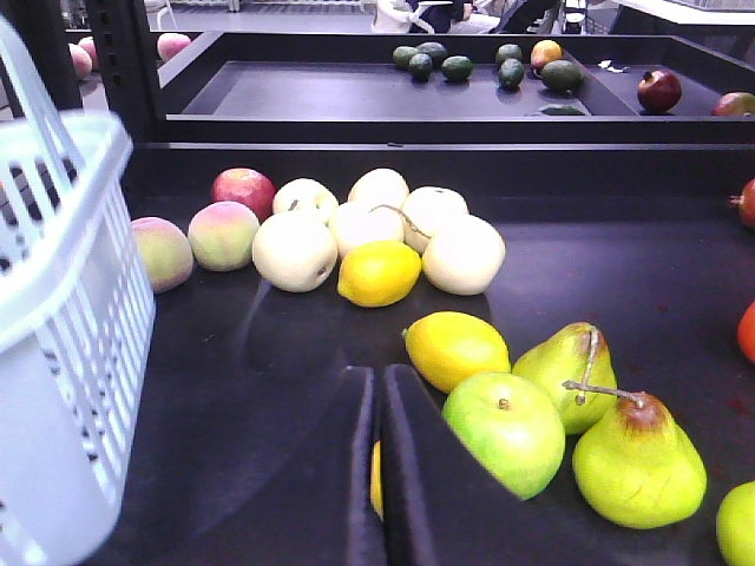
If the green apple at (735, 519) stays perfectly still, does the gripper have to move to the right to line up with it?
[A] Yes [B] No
A
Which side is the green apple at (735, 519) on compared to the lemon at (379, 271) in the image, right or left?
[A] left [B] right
B
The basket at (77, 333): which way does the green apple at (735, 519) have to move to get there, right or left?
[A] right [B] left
B
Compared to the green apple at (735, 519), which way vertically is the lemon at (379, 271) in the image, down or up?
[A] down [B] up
B
